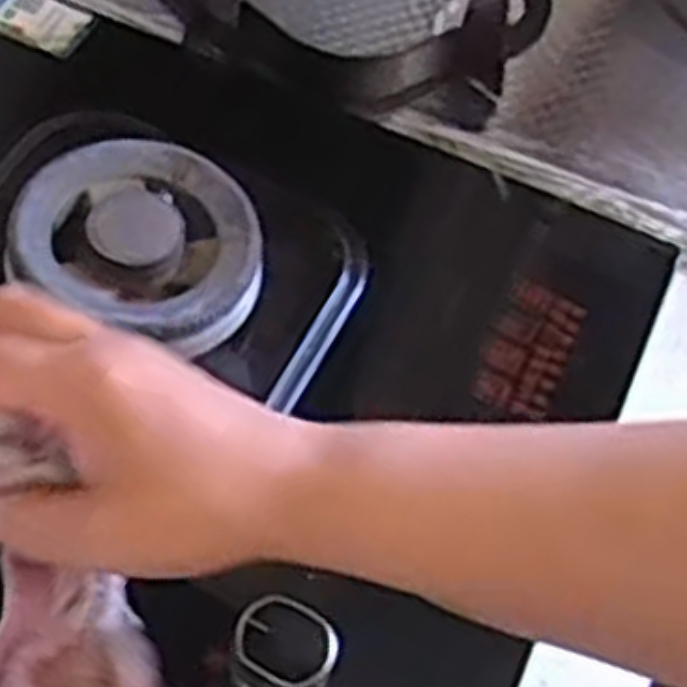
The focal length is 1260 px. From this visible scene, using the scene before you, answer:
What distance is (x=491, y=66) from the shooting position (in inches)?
33.94

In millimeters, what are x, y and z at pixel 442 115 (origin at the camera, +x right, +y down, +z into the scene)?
(64, -152, 858)

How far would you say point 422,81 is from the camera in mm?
850

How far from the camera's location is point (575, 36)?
93.8 centimetres

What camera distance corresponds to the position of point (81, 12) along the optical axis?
82.2 centimetres

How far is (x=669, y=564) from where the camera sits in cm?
38.1

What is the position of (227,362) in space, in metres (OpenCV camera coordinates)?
(-0.061, 0.010, 0.653)

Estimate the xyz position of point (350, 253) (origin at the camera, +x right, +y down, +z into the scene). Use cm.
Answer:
(0.3, -5.2, 73.2)

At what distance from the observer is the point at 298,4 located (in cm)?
89.1

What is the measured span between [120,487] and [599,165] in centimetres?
54.1

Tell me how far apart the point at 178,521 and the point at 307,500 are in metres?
0.04

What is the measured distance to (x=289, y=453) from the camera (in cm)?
39.8

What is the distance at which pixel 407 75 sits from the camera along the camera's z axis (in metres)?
0.84

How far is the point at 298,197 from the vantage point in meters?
0.75
